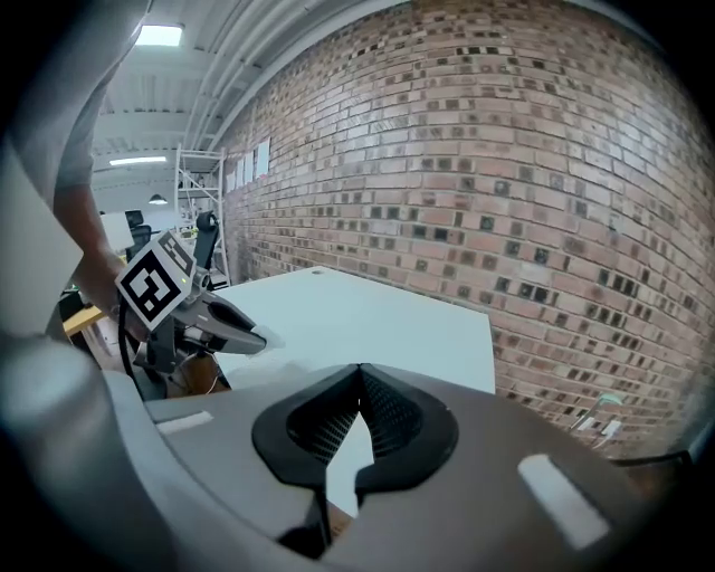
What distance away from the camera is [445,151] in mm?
447

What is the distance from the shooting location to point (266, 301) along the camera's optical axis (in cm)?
48.4

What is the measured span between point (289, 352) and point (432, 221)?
574mm

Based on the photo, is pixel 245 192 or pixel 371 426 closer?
pixel 371 426

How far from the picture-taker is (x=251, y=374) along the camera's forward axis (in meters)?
0.235

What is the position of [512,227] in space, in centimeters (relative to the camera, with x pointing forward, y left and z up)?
(39.8, -46.8, 17.1)

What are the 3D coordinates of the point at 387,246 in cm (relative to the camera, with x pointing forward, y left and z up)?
(66.3, -11.2, 14.8)

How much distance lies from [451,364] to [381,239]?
0.518 m

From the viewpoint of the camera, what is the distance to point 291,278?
26.99 inches

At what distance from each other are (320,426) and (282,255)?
121.9cm

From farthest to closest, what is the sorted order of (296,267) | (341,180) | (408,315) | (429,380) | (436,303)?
(296,267) > (341,180) > (436,303) > (408,315) > (429,380)

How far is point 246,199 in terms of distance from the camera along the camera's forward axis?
4.393 feet

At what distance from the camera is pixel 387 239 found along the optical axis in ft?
2.153

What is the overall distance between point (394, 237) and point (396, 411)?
626mm

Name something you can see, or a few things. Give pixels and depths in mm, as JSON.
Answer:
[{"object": "table", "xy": [380, 318], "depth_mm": 444}, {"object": "brick wall", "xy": [504, 201], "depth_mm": 392}]

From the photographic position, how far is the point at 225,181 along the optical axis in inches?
65.95

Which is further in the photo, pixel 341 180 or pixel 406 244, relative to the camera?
pixel 341 180

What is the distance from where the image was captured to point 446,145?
439 mm
